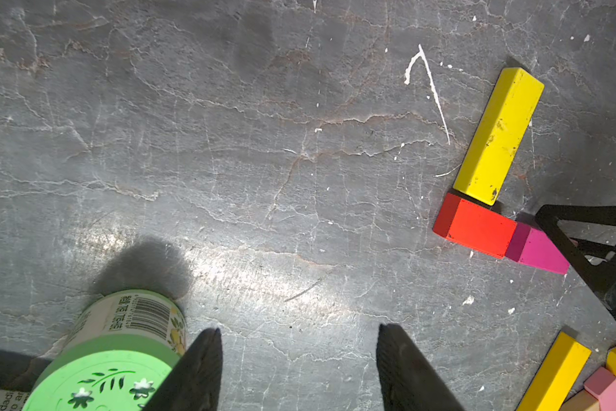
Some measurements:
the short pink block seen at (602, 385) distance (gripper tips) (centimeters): 41
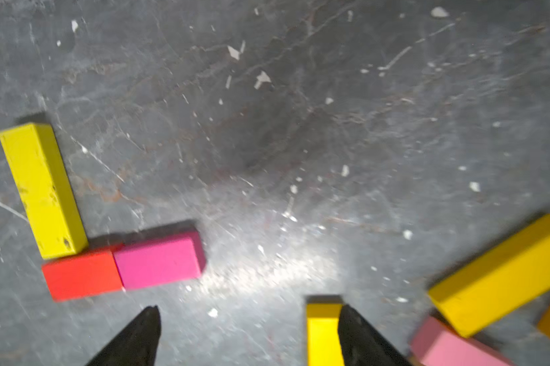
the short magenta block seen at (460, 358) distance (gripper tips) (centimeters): 16
